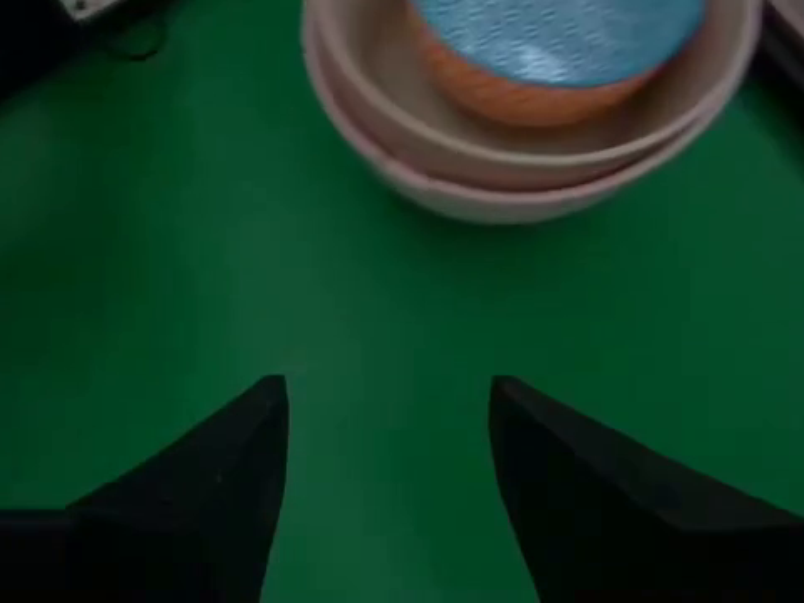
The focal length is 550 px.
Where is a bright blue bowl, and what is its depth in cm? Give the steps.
Pixel: (543, 42)
Opposite edges: (446, 44), (684, 44)
Span in the image = 684 - 446 = 238 px
Physical span ≈ 9.2 cm
Depth = focal length · physical span / span in the image = 550 · 9.2 / 238 = 21.3 cm
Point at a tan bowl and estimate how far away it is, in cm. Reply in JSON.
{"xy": [473, 151], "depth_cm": 20.0}
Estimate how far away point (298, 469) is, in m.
0.294
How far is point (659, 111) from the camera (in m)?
0.220
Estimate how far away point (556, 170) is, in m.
0.204
